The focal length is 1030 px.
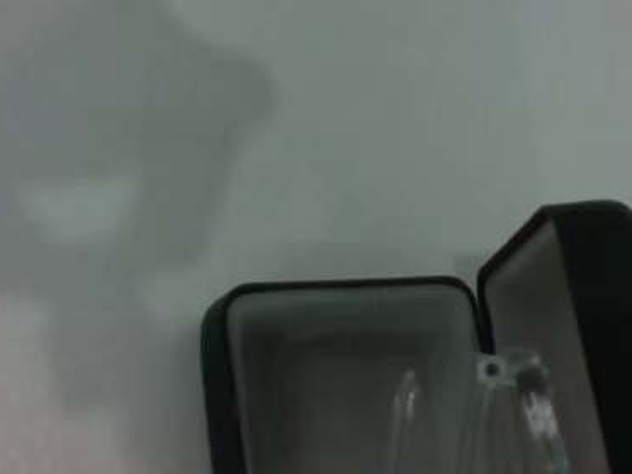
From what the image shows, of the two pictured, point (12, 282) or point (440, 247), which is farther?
point (440, 247)

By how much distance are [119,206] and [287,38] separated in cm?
6.3

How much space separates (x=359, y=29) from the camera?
26.2cm

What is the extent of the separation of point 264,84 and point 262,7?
21 millimetres

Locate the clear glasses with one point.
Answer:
[510,461]

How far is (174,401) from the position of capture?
0.706 feet

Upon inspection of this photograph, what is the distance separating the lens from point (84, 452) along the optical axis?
0.204 metres

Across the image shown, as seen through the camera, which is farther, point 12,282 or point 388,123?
point 388,123

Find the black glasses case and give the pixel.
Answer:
(323, 444)

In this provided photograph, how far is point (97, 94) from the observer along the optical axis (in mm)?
225

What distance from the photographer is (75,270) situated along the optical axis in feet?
0.698

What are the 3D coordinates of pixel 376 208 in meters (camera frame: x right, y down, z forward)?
(0.015, -0.007, 0.250)

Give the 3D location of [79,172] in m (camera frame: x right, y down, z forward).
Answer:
(-0.050, -0.014, 0.218)

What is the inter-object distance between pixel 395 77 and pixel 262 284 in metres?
0.071

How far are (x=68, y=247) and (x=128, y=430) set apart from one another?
39 mm

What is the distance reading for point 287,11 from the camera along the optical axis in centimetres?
25.4

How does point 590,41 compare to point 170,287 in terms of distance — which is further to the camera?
point 590,41

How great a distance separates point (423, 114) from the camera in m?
0.263

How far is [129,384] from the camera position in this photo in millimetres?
212
